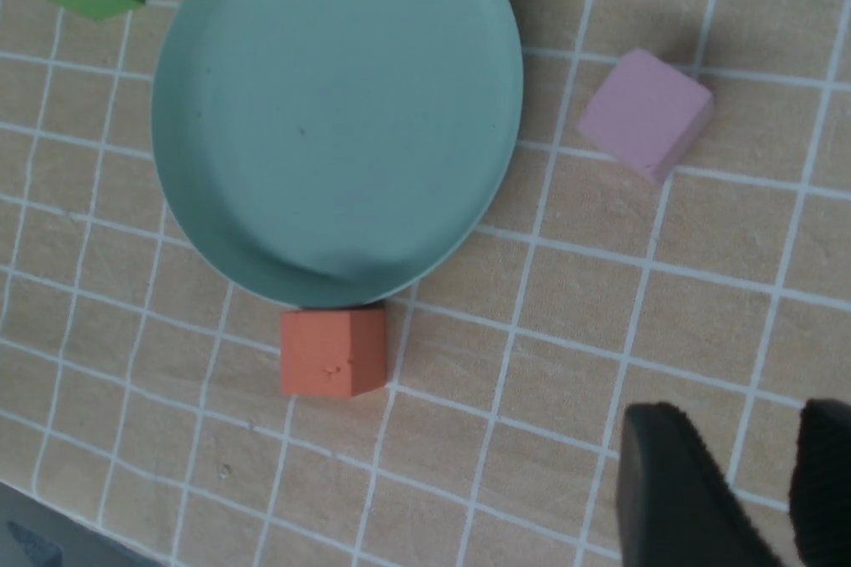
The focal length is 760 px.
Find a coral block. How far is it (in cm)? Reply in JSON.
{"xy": [334, 345], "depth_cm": 31.9}
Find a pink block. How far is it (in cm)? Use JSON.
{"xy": [648, 113], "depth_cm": 27.6}
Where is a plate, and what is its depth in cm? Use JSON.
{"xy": [337, 85], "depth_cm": 35.8}
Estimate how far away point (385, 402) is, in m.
0.35
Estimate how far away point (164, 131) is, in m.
0.37
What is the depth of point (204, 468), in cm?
38.0
